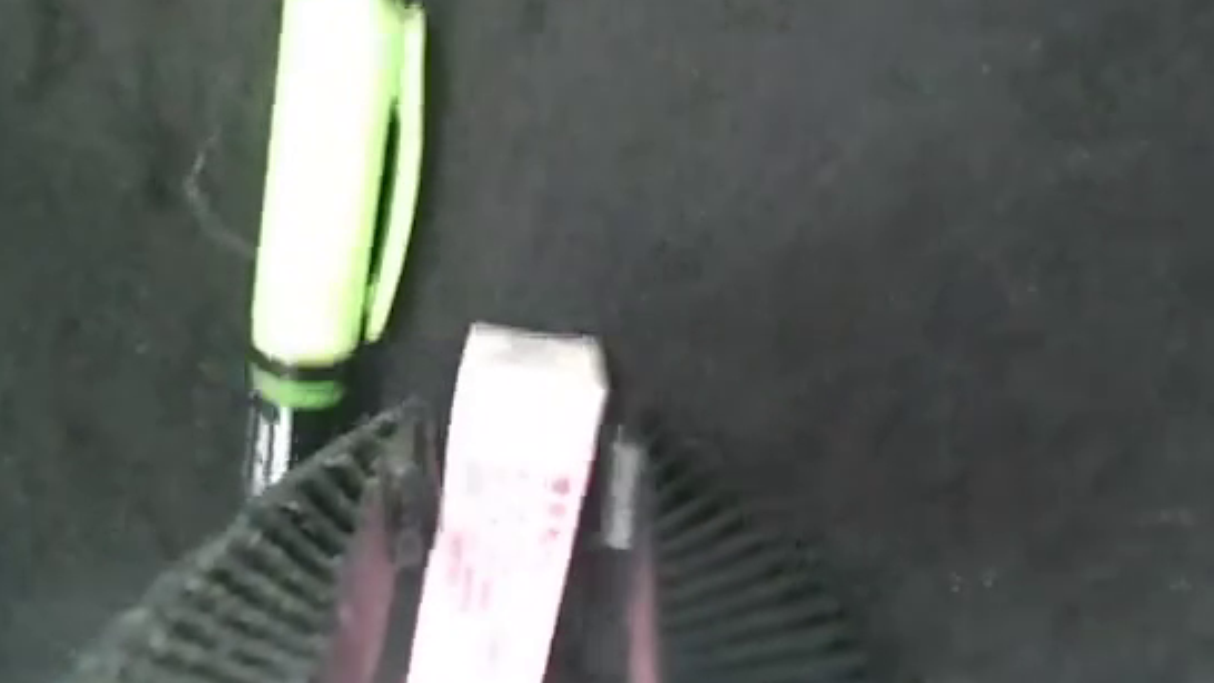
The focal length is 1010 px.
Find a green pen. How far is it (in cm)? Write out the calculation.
Location: (330, 185)
Opposite edges: (261, 218), (409, 234)
Size in the image = sqrt((409 - 261)^2 + (234 - 218)^2) = 149 px
Actual size: about 1.7 cm
Distance = focal length * actual size / size in the image = 1010 * 1.7 / 149 = 11.5 cm
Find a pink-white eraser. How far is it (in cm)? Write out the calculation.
Location: (494, 563)
Opposite edges: (428, 554), (568, 578)
Size in the image = sqrt((568 - 428)^2 + (578 - 554)^2) = 142 px
Actual size: about 1.7 cm
Distance = focal length * actual size / size in the image = 1010 * 1.7 / 142 = 12.1 cm
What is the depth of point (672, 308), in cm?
12.3
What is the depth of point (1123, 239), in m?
0.118
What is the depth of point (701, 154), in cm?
11.6
